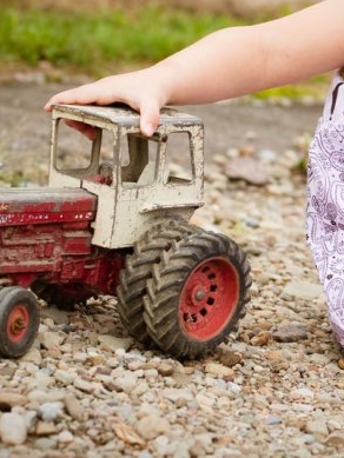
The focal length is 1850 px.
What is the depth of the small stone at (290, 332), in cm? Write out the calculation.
Endpoints: (271, 334), (309, 330)
Real span ≈ 3.2 cm
Apparent span = sqrt((309 - 271)^2 + (334 - 330)^2) = 38 px
Depth = focal length * real span / apparent span = 1850 * 3.2 / 38 = 155.8 cm
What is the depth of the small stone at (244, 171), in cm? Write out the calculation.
Endpoints: (225, 166), (270, 176)
Real span ≈ 5.2 cm
Apparent span = sqrt((270 - 225)^2 + (176 - 166)^2) = 46 px
Depth = focal length * real span / apparent span = 1850 * 5.2 / 46 = 209.1 cm
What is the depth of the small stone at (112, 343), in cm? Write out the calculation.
Endpoints: (97, 338), (131, 345)
Real span ≈ 2.7 cm
Apparent span = sqrt((131 - 97)^2 + (345 - 338)^2) = 35 px
Depth = focal length * real span / apparent span = 1850 * 2.7 / 35 = 142.7 cm
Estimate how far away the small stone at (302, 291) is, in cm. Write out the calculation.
Endpoints: (283, 287), (322, 293)
Real span ≈ 3.6 cm
Apparent span = sqrt((322 - 283)^2 + (293 - 287)^2) = 39 px
Depth = focal length * real span / apparent span = 1850 * 3.6 / 39 = 170.8 cm
